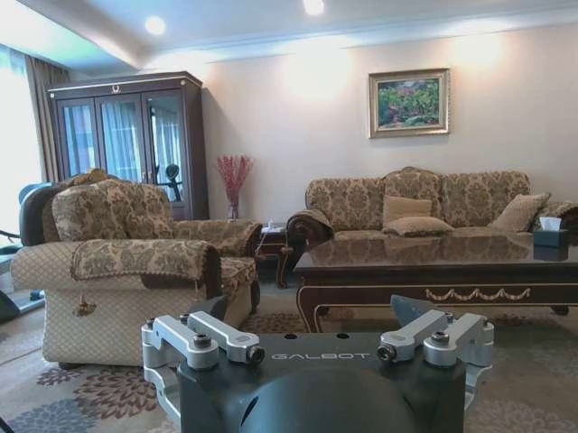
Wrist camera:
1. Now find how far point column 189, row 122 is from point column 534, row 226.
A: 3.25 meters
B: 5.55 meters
A
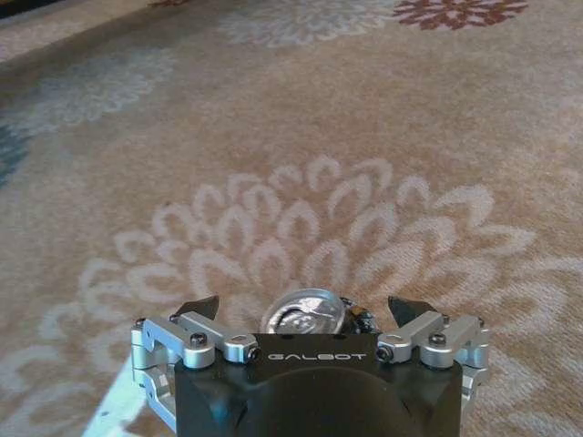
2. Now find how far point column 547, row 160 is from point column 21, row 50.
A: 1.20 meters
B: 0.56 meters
A
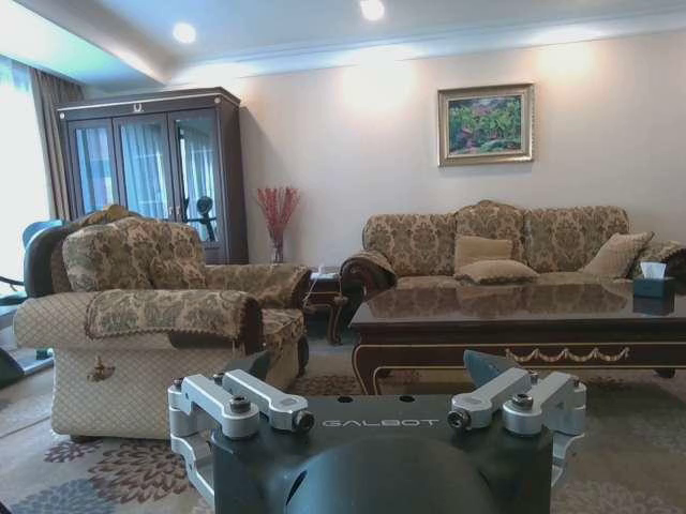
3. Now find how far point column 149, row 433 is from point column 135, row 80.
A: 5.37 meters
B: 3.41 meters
B
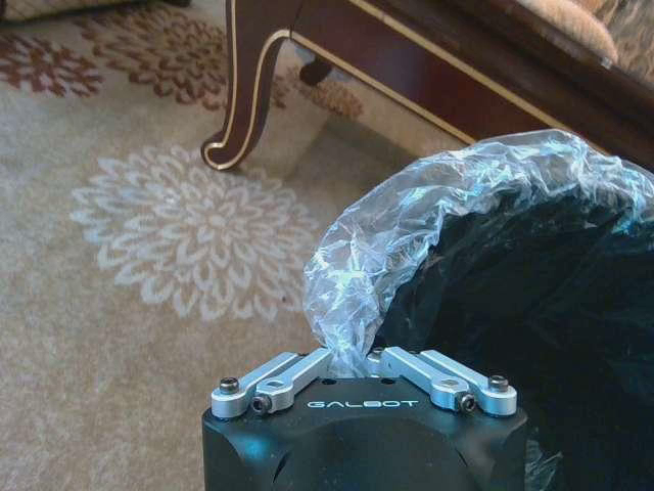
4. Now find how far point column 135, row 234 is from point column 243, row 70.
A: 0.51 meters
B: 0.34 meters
B
